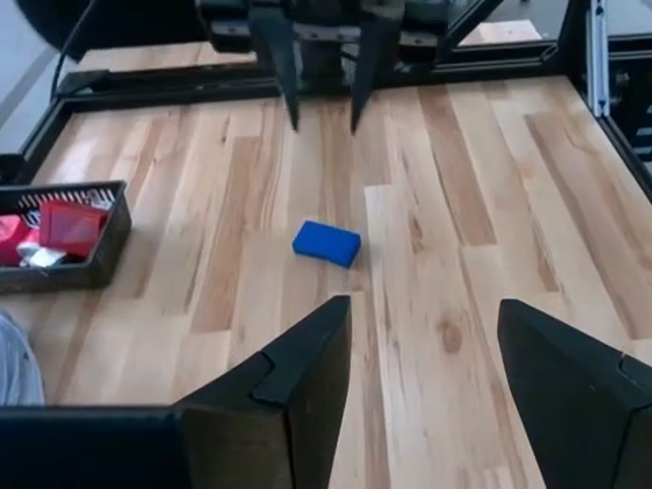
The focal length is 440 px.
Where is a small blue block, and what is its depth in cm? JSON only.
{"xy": [330, 243], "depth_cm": 44.0}
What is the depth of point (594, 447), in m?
0.067
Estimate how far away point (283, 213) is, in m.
0.490
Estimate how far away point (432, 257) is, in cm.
44.7
